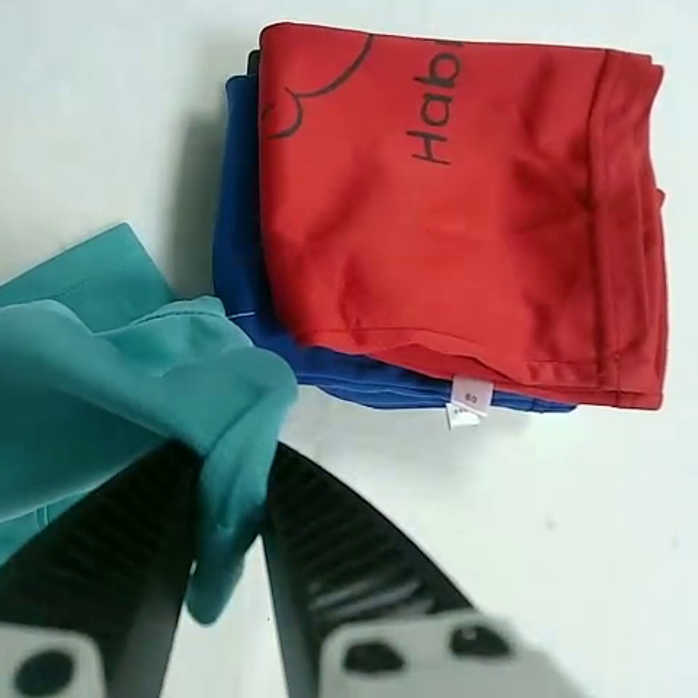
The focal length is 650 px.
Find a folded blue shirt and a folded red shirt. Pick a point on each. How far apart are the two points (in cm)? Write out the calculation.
Folded blue shirt: pixel (239, 218), depth ≈ 25.8 cm
Folded red shirt: pixel (445, 204), depth ≈ 25.5 cm
Gap across the image ≈ 8.0 cm
Depth gap = 25.8 - 25.5 = 0.3 cm
Distance = sqrt(gap across the image^2 + depth gap^2) = sqrt(8.0^2 + 0.3^2) = 8.0 cm
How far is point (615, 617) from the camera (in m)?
0.311
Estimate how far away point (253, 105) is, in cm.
27.0
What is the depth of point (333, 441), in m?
0.298
